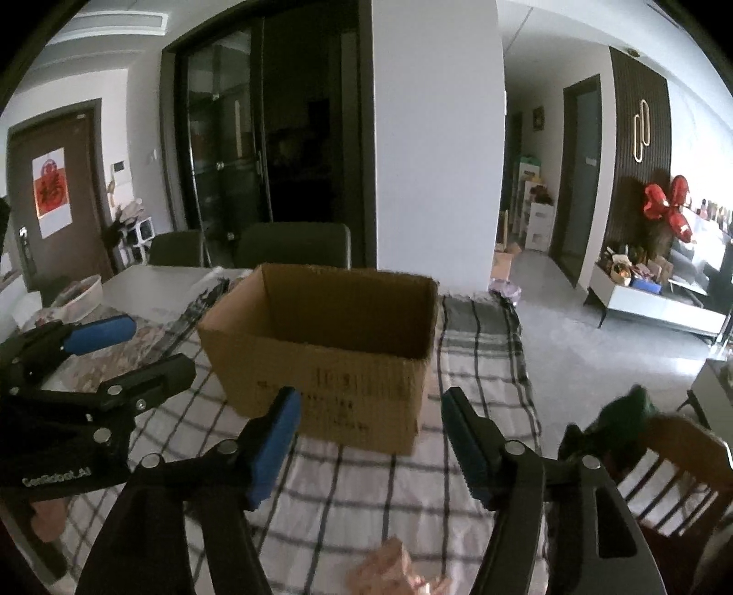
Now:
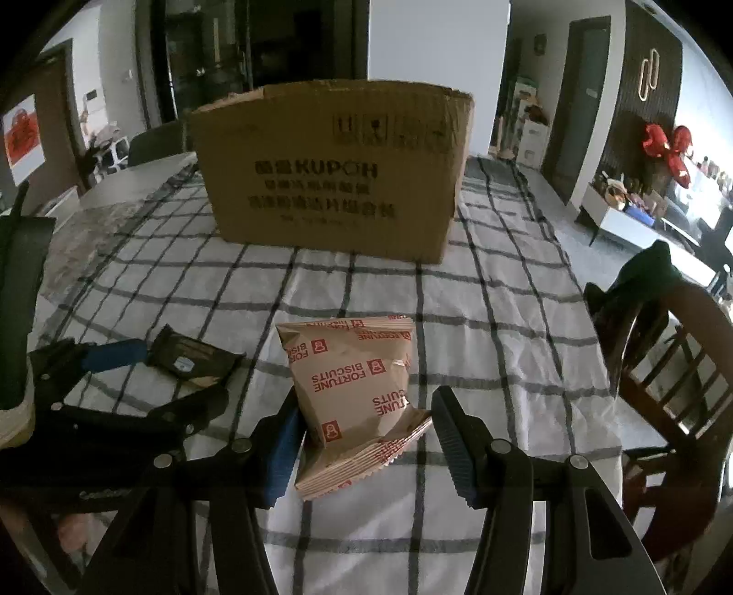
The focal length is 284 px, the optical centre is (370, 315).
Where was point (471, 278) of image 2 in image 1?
[436, 467]
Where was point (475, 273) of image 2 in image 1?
[441, 461]
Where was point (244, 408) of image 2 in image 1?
[260, 561]
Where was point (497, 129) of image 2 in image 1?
[503, 224]
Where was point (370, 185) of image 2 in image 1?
[348, 412]
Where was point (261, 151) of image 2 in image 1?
[259, 375]
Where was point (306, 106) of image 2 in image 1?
[289, 356]
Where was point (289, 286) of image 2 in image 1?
[290, 472]
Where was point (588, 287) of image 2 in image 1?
[567, 429]
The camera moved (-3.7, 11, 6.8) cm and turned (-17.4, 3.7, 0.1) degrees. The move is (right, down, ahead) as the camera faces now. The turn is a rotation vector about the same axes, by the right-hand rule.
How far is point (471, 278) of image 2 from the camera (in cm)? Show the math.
Same point in image 1: (436, 467)
Lens distortion: too large to triangulate
Depth by eye ~ 24.3 cm
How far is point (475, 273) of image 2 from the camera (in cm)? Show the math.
Same point in image 1: (441, 461)
Lens distortion: too large to triangulate
Depth by eye ~ 24.7 cm
